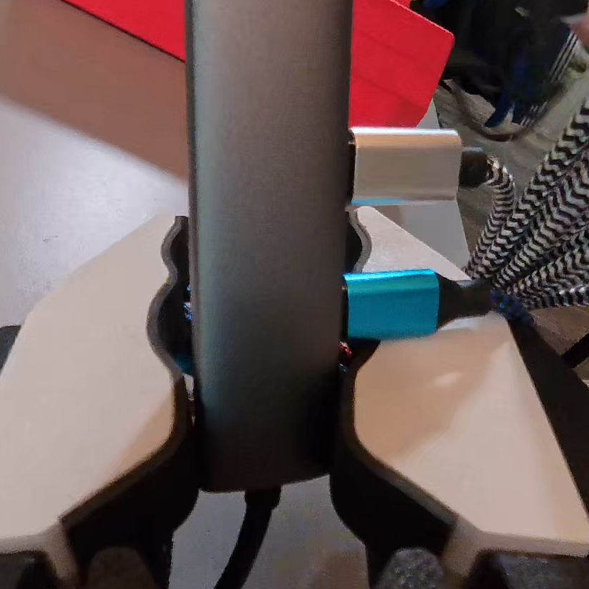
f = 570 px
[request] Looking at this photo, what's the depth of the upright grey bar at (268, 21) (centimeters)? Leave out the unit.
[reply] 6.5
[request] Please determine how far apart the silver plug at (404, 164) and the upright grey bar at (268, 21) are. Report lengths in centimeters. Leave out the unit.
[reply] 3.9
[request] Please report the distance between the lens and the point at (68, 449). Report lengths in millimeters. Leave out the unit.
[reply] 73
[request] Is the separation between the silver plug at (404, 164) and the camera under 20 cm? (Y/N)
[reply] Y
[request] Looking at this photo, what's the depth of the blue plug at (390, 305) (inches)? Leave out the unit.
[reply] 3.4
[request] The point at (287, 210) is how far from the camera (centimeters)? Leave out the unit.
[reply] 7.3
